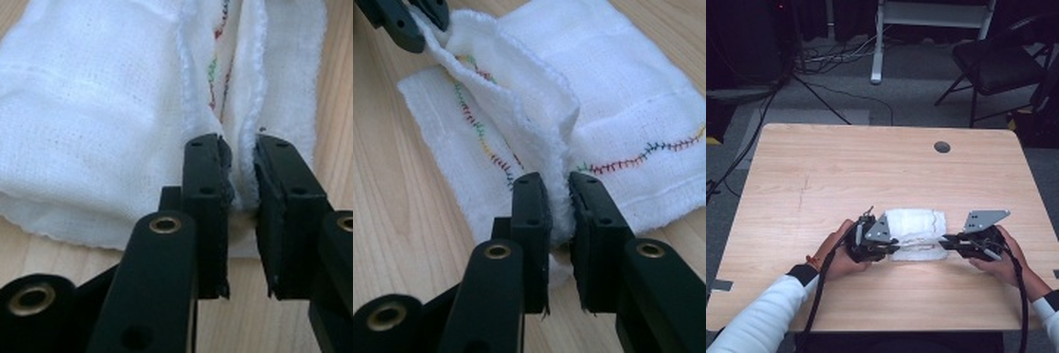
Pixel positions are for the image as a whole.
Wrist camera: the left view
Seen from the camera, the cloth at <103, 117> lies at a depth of 13.1cm.
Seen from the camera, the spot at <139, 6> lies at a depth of 15.6cm.
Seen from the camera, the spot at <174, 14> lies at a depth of 15.5cm.
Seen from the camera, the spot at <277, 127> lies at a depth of 14.1cm.
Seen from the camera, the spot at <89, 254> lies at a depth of 14.2cm.
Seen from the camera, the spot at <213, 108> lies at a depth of 11.0cm.
